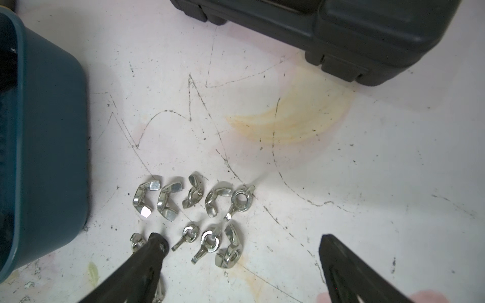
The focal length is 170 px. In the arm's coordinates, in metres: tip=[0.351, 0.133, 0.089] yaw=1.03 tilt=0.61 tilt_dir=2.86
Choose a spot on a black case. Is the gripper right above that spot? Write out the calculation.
Black case: at (366, 39)
Where the gripper would land: (254, 213)
Error right in the image ≈ 0.077 m
Error up in the image ≈ 0.114 m
Image right, in the arm's axes = (cos(yaw), sin(yaw)) = (cos(1.03), sin(1.03)) = (0.515, 0.857)
Image up, in the arm's axes = (-sin(yaw), cos(yaw)) = (-0.857, 0.515)
Move = error right × image right + error up × image up = 0.077 × (0.515, 0.857) + 0.114 × (-0.857, 0.515) = (-0.058, 0.125) m
Goal = tip + move = (0.351, 0.133) + (-0.058, 0.125) = (0.293, 0.258) m
Length of the move = √((-0.058)² + 0.125²) = 0.138 m
Lined up (within 0.02 m)? 0.138 ≥ 0.02, so no
